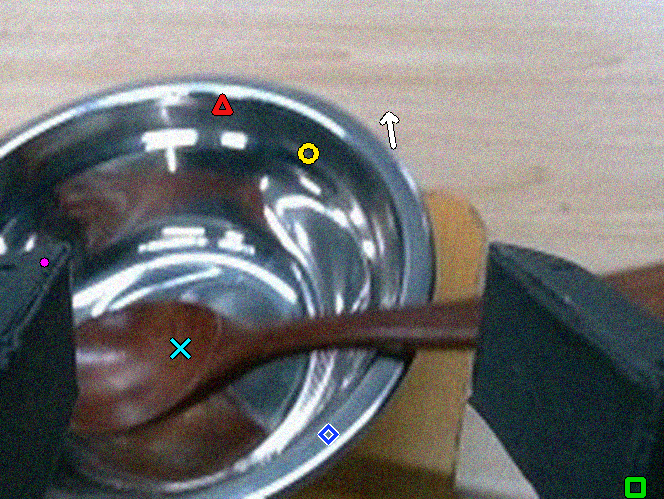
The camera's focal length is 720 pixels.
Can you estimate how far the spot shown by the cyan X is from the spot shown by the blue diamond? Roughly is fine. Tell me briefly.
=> Around 5 cm.
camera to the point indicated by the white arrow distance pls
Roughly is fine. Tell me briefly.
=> Approximately 27 cm.
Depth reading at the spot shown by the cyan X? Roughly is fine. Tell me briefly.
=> Maybe 18 cm.
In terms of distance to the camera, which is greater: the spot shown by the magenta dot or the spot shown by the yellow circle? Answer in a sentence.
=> The spot shown by the yellow circle sits farther back.
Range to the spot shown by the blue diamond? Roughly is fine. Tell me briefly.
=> 14 cm from the camera.
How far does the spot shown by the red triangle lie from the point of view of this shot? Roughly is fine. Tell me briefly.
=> Depth: 21 cm.
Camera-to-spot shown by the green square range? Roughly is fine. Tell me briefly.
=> Close to 7 cm.
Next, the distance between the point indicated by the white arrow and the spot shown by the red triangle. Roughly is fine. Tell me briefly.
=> About 8 cm.
